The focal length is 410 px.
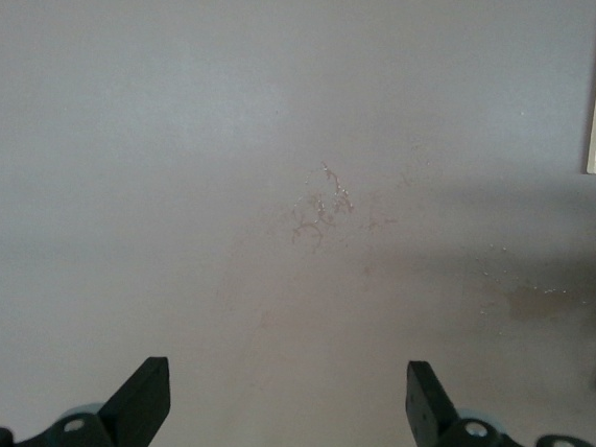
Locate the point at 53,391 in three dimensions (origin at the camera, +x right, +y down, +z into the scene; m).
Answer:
(-0.407, 0.280, 0.681)

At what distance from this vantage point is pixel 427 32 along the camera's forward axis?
520 millimetres

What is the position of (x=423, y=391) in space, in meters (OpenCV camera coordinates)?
(0.039, 0.053, 0.124)

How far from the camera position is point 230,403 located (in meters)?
0.65

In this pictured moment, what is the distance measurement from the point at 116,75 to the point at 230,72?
161mm

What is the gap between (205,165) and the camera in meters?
0.58

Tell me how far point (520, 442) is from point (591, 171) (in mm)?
428

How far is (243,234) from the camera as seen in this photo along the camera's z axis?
59.8 centimetres

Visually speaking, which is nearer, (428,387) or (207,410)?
(428,387)

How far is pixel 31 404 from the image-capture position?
2.266 ft

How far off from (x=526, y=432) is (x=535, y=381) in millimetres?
90

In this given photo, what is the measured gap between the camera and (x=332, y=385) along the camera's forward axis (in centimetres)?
63.0

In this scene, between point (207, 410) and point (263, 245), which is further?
point (207, 410)

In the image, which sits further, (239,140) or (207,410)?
(207,410)

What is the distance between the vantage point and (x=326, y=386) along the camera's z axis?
0.63 metres

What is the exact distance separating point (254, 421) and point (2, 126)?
1.928ft

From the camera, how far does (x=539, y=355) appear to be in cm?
58.6

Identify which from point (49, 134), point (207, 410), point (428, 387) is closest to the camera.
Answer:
point (428, 387)

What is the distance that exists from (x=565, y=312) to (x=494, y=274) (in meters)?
0.12

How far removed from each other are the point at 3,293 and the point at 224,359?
1.208 feet

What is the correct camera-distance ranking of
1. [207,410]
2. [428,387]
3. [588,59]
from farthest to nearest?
1. [207,410]
2. [588,59]
3. [428,387]

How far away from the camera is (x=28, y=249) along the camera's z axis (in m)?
0.64

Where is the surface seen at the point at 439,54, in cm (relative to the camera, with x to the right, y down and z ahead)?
(18.6, -22.1, 52.4)
